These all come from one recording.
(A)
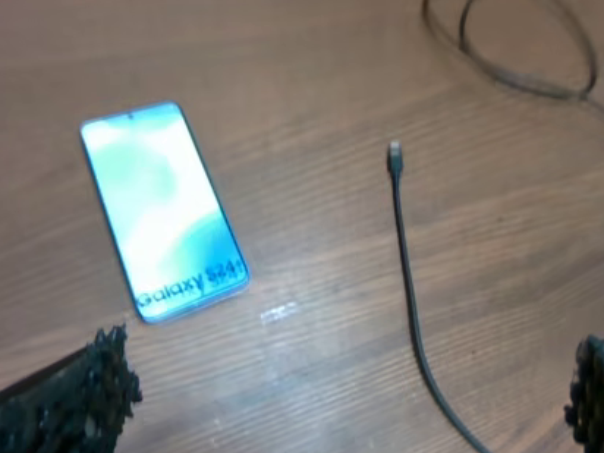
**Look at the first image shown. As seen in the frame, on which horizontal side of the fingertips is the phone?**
Left.

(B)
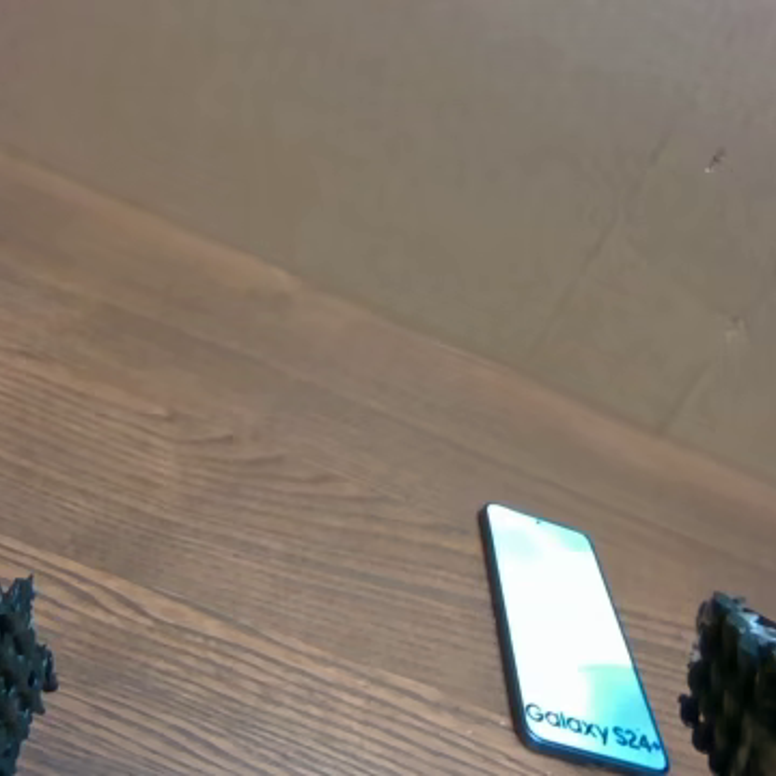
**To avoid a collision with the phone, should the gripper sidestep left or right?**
Left.

